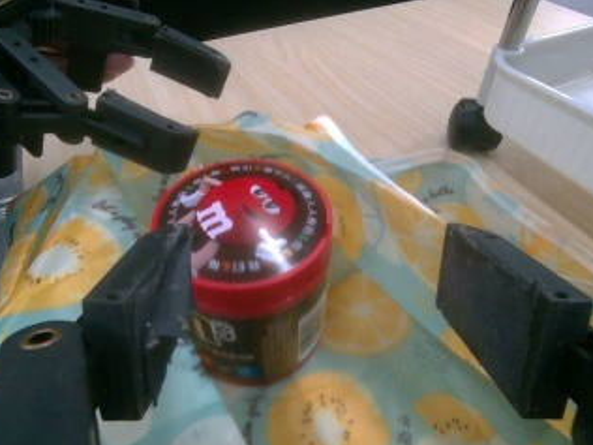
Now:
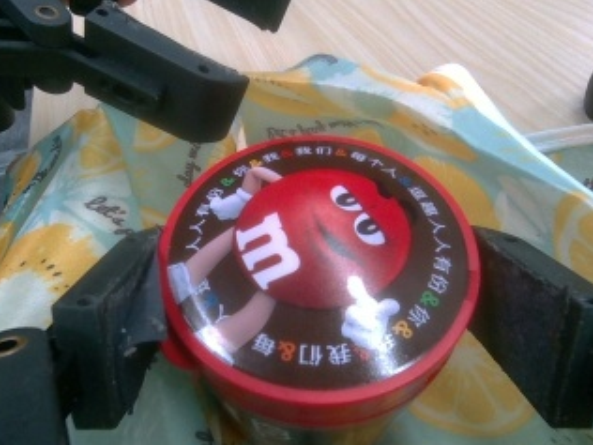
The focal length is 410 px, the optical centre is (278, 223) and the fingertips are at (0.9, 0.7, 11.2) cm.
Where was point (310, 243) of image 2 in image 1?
[238, 215]
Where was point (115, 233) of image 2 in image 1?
[113, 220]
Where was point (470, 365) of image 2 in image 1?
[364, 313]
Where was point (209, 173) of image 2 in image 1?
[178, 183]
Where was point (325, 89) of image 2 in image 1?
[249, 133]
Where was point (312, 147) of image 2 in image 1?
[240, 166]
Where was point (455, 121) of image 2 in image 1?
[319, 147]
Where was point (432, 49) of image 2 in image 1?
[342, 103]
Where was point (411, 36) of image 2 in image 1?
[326, 94]
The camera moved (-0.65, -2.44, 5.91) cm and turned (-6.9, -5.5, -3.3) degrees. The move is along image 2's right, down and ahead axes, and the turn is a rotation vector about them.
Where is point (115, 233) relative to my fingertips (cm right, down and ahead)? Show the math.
Same point in image 1: (113, 220)
Lens distortion: small
Corrected for the turn = (113, 220) rotated by (6.9, 5.5, 3.3) degrees = (158, 163)
Shift in y = 163 − 233 = -70 px
Pixels from centre = 163 − 223 = -60 px
Depth = (focal length × move down − pixels from centre × move ahead) / shift = (410 × (-2.44) − (-60) × 5.91) / (-70) = (-1000.4 − (-354.6)) / (-70) = -645.8 / (-70) = 9.2 cm
Right of the camera = (x − centre x) × depth / focal length = (115 − 278) × 9.2 / 410 = -3.7 cm
Down from the camera = (y − centre y) × depth / focal length = (233 − 223) × 9.2 / 410 = 0.2 cm
Offset = (right, down, depth) − fingertips = (-3.7, 0.2, 9.2) − (0.9, 0.7, 11.2) = (-4.6, -0.5, -2.0) cm
Is that point where the fingertips would close? maybe
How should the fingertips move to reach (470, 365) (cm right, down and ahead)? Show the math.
Same point in image 1: (364, 313)
Lens distortion: small
Corrected for the turn = (364, 313) rotated by (6.9, 5.5, 3.3) degrees = (400, 270)
Shift in y = 270 − 365 = -95 px
Pixels from centre = 270 − 223 = 47 px
Depth = (focal length × move down − pixels from centre × move ahead) / shift = (410 × (-2.44) − 47 × 5.91) / (-95) = (-1000.4 − 277.77) / (-95) = -1278.17 / (-95) = 13.5 cm
Right of the camera = (x − centre x) × depth / focal length = (470 − 278) × 13.5 / 410 = 6.3 cm
Down from the camera = (y − centre y) × depth / focal length = (365 − 223) × 13.5 / 410 = 4.7 cm
Offset = (right, down, depth) − fingertips = (6.3, 4.7, 13.5) − (0.9, 0.7, 11.2) = (5.4, 4.0, 2.3) cm
Is that point where the fingertips would close? no
